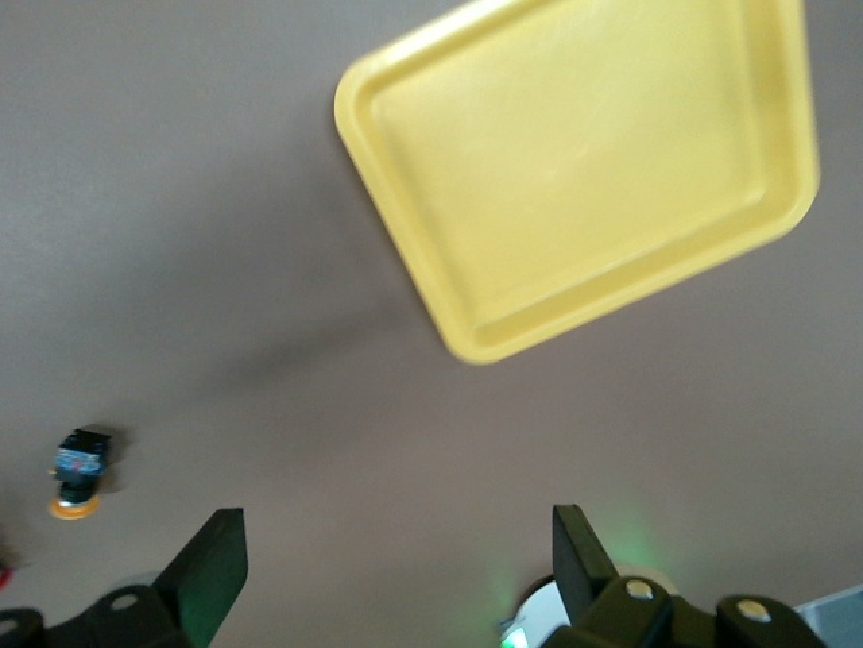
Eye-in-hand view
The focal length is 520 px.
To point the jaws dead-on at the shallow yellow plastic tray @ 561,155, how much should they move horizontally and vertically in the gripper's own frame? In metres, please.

Right: 0.116 metres; up: 0.166 metres

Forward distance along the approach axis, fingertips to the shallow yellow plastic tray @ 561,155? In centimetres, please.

27.7 centimetres

